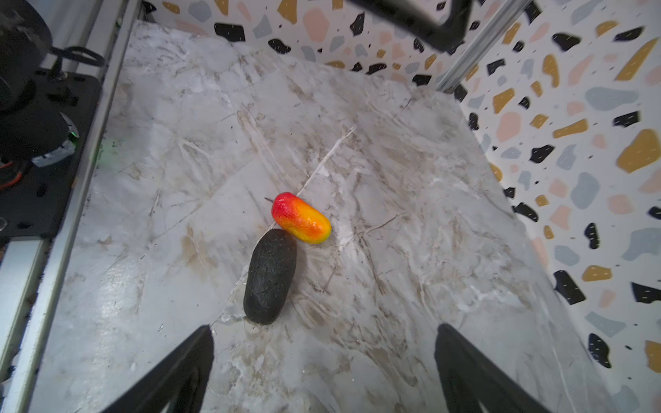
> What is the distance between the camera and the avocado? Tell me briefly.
The depth of the avocado is 9.1 in.
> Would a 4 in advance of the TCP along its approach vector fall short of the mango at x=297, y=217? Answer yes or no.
Yes
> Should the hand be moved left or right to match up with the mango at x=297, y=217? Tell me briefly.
The mango at x=297, y=217 lies to the gripper's left.
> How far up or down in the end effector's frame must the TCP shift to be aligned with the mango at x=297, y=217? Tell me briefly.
Go 2.1 in down.
